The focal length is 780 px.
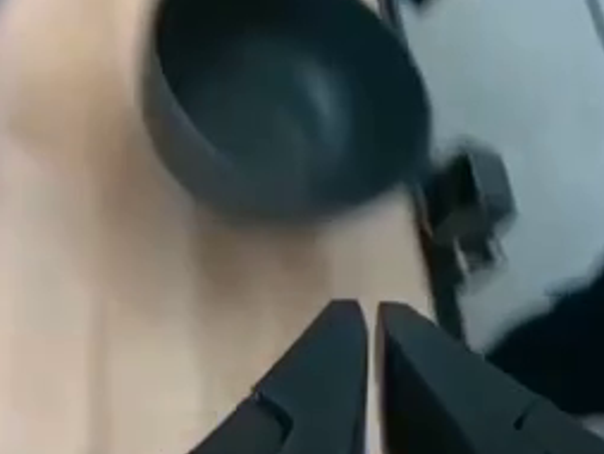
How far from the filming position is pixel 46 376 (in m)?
0.309

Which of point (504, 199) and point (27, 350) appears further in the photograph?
point (504, 199)

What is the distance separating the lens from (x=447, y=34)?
2.009 m

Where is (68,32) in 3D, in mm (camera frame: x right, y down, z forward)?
(-120, -100, 391)

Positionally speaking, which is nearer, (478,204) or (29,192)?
(29,192)

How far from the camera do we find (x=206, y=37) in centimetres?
38.6

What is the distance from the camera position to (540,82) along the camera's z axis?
2.123m

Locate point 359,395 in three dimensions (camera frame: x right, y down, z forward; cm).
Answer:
(0.6, 1.7, 7.7)

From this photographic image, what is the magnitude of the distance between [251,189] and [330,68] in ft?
0.413

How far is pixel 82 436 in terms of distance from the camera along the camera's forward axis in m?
0.306

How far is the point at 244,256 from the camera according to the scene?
383mm

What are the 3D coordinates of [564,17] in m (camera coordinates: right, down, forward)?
(0.812, -0.647, 2.365)

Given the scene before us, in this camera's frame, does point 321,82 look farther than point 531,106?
No

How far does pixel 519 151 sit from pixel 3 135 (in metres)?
1.727

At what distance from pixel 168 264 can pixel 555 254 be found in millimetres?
1597

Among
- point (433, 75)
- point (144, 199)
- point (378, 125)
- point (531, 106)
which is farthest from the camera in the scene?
point (531, 106)

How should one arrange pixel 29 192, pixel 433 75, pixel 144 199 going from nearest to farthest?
1. pixel 29 192
2. pixel 144 199
3. pixel 433 75

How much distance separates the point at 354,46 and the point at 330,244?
0.106 m

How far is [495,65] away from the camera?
2.053 metres

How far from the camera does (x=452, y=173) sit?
1.414ft

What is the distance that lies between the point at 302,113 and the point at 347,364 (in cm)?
33.6

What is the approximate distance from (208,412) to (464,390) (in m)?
0.273

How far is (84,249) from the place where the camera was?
0.342 m
